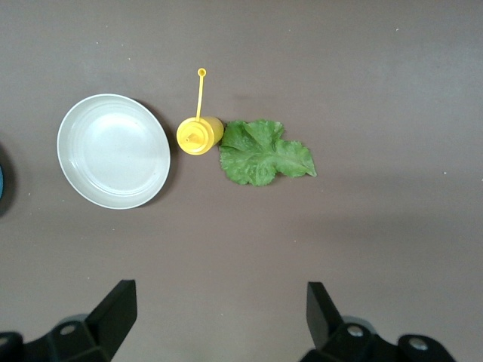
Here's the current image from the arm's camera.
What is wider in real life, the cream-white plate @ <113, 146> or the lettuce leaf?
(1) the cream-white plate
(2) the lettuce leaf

1

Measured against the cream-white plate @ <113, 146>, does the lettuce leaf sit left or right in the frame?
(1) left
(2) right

2

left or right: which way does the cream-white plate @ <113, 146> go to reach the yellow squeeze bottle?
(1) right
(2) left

1

